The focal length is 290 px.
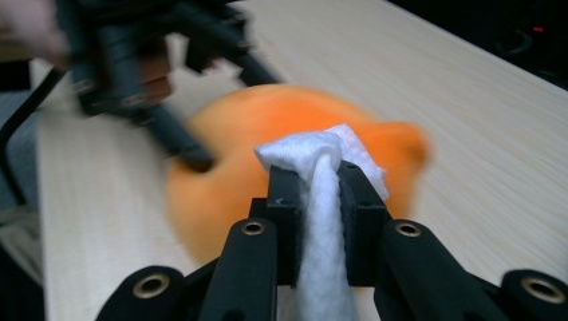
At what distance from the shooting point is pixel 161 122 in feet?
0.457

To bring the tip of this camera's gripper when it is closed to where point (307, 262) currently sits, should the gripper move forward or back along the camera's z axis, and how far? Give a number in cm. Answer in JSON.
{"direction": "back", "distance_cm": 3.7}

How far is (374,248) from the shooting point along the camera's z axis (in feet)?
0.241

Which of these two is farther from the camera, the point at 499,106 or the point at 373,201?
the point at 499,106

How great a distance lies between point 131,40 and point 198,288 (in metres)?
0.157

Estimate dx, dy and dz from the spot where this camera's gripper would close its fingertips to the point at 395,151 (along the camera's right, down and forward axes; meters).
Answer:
(0.037, -0.010, 0.005)

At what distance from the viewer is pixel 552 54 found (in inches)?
50.03

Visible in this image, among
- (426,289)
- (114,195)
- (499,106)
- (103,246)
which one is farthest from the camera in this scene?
(499,106)

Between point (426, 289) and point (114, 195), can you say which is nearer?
point (426, 289)

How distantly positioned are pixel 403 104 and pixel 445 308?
32.7 cm

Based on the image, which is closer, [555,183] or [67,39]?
[67,39]

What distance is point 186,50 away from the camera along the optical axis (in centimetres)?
19.4

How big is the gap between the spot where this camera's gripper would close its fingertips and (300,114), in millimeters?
28

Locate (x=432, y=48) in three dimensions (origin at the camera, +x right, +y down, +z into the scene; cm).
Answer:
(23.2, -17.5, 45.2)

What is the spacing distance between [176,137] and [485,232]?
0.784 ft

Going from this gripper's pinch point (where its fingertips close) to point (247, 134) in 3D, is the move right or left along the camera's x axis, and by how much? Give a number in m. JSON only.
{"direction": "left", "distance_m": 0.023}

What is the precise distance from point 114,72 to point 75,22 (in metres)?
0.033

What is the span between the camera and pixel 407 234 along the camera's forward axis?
65 mm

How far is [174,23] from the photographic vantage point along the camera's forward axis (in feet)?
0.565

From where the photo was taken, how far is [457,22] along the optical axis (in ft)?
4.508

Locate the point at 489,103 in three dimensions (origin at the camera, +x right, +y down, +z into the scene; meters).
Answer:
(0.255, -0.070, 0.357)

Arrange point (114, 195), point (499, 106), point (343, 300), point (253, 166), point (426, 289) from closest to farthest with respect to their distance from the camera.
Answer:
point (426, 289), point (343, 300), point (253, 166), point (114, 195), point (499, 106)

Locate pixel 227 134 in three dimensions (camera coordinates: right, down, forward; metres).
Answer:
(-0.024, -0.011, 0.123)

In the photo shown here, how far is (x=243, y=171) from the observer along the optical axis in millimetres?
108

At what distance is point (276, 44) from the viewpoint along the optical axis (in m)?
0.418

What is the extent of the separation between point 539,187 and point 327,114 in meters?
0.260

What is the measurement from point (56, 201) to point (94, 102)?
0.421ft
